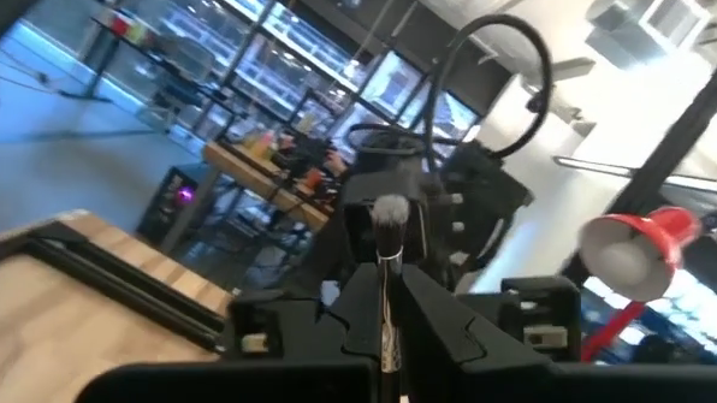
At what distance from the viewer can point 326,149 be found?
220.6 centimetres

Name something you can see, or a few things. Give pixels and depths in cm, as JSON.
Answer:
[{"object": "brush", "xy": [386, 247], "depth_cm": 9.5}]

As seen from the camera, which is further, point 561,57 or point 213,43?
point 213,43

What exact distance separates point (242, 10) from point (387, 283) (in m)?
4.577

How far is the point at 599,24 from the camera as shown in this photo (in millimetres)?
2506

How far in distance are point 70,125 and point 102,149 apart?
12.50 inches

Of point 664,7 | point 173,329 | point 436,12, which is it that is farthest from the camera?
point 436,12

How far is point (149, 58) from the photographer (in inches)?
144.18

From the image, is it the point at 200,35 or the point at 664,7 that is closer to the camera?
the point at 664,7

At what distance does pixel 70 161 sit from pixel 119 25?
1627mm

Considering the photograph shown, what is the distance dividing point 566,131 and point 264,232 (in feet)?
11.326

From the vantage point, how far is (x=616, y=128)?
3.904 meters

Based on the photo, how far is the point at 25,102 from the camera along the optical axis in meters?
2.885

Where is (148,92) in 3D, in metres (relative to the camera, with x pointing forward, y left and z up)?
(3.928, 2.106, 1.098)

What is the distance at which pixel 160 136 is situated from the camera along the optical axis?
162.25 inches

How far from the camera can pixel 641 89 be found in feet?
10.554

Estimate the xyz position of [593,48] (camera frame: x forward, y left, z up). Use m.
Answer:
(2.744, -1.669, 1.083)

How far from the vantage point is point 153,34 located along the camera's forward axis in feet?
11.630
